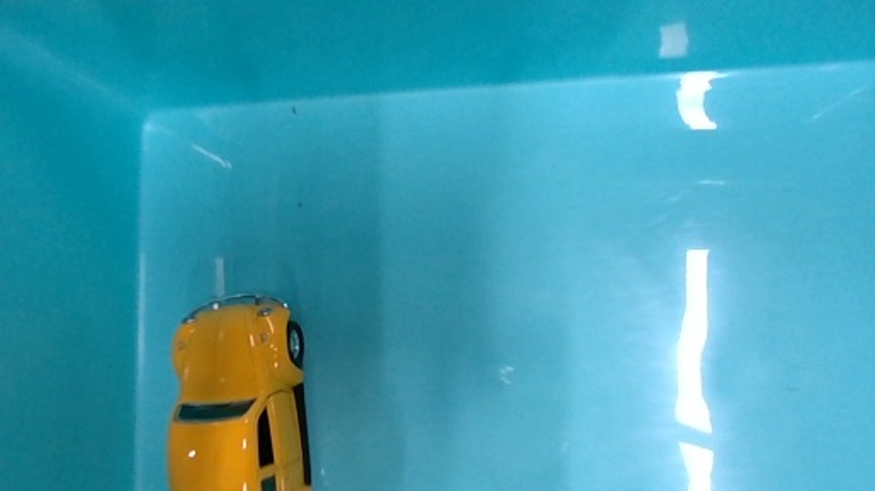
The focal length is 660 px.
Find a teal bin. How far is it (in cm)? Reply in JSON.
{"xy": [575, 165], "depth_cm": 23.8}
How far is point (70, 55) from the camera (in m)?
0.230
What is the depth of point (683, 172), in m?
0.231
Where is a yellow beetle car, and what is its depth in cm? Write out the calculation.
Position in the image: (238, 432)
Edges: (169, 451), (306, 442)
Size in pixels = √((306 - 169)² + (451 - 442)²) = 137 px
Real size ≈ 4.8 cm
Depth = focal length × real size / size in pixels = 660 × 4.8 / 137 = 23.1 cm
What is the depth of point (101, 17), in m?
0.207
